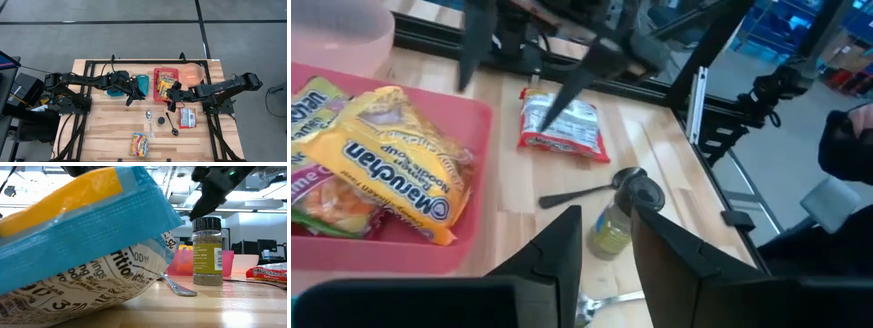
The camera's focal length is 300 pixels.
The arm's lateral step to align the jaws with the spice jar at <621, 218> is 3 cm right.
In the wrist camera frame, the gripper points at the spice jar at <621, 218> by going down.
